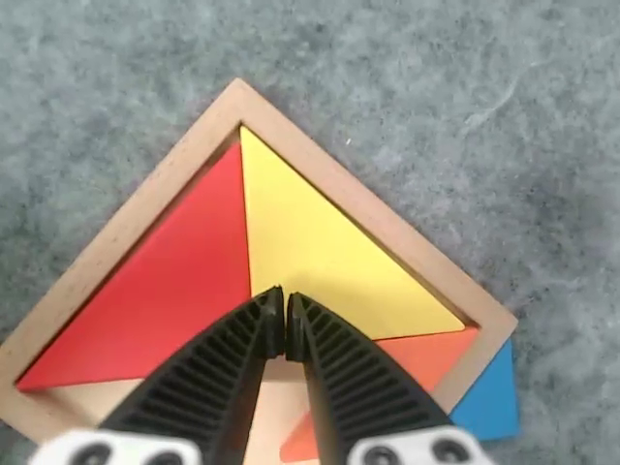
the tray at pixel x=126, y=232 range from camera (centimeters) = 13.2
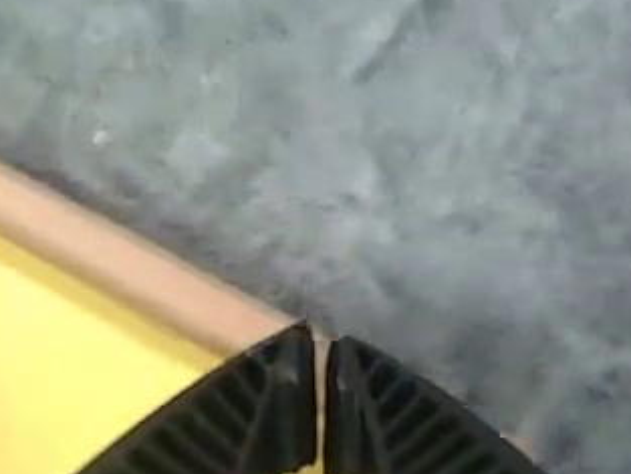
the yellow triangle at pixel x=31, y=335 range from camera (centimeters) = 13.1
